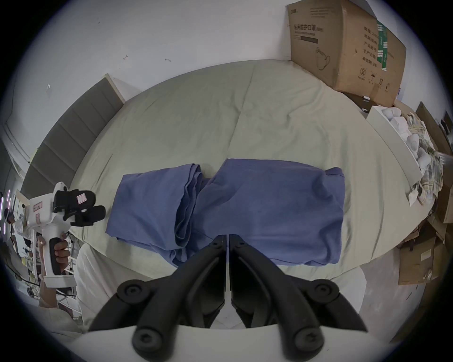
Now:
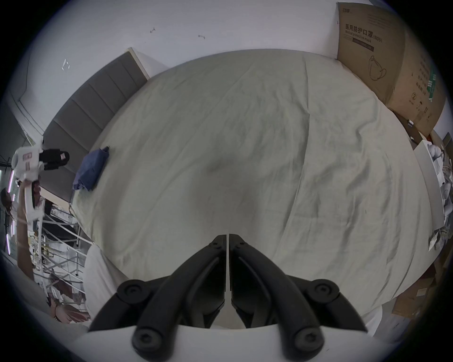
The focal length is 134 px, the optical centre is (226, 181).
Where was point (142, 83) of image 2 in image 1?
[119, 107]
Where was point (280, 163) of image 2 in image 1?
[212, 151]
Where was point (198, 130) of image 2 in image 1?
[160, 140]
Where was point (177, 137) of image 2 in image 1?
[145, 148]
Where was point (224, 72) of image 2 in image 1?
[184, 91]
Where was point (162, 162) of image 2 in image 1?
[135, 167]
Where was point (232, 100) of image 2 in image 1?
[185, 114]
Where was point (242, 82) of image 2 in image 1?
[195, 98]
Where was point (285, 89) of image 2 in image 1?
[227, 97]
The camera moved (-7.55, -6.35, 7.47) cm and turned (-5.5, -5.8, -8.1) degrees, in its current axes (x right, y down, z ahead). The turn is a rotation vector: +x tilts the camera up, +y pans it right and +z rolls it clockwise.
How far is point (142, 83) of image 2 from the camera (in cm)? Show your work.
Same point in image 1: (119, 107)
Lens distortion: too large to triangulate
Estimated depth: about 76.9 cm
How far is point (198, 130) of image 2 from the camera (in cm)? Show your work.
Same point in image 1: (160, 140)
Lens distortion: too large to triangulate
Estimated depth: about 27.4 cm
